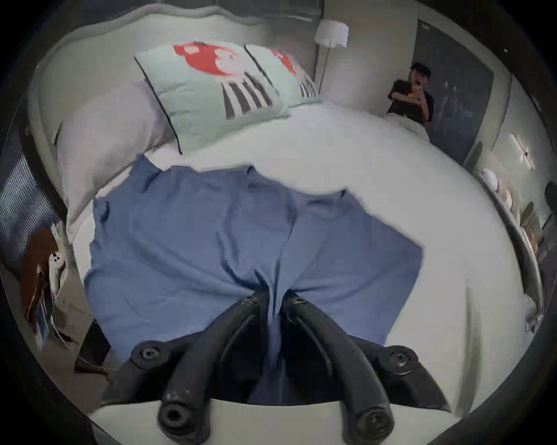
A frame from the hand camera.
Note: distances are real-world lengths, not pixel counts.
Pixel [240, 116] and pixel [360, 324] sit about 0.471 meters from each other.
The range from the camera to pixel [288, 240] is 0.178 meters.
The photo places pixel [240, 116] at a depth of 0.358 meters.
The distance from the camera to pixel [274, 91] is 0.433 meters.
